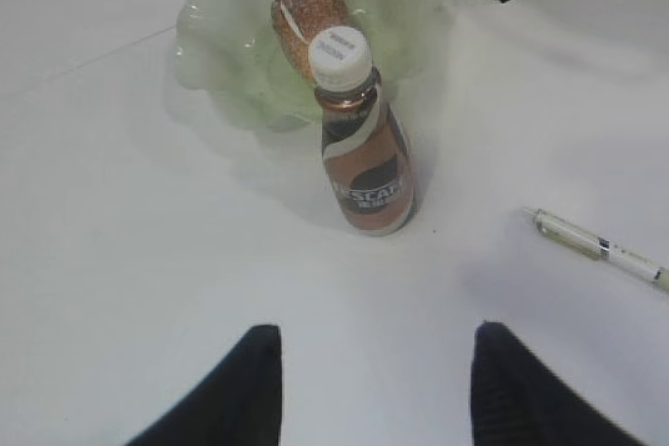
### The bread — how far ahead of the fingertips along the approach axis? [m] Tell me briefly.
0.396 m in the pointing direction.

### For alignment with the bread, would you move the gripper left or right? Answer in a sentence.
Pretty sure it's left.

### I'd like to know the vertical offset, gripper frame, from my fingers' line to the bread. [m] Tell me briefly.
Approximately 0.045 m up.

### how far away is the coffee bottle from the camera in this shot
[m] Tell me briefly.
About 0.350 m from the camera.

